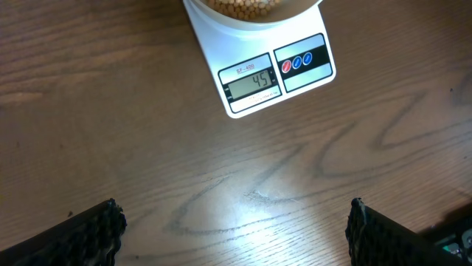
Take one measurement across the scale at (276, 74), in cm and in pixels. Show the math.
Physical size ~ 15.1 cm
Edges: (206, 61), (321, 15)
Size in the image = sqrt((321 - 206)**2 + (61 - 15)**2) = 124 px
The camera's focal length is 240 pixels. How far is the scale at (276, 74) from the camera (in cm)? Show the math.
Distance from the camera = focal length * physical size / size in the image = 240 * 15.1 / 124 = 29.2 cm
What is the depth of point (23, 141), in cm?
28.4
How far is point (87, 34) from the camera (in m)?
0.282
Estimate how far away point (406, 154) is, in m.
0.344
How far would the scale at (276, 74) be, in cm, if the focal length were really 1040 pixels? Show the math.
Distance from the camera = focal length * physical size / size in the image = 1040 * 15.1 / 124 = 126.6 cm
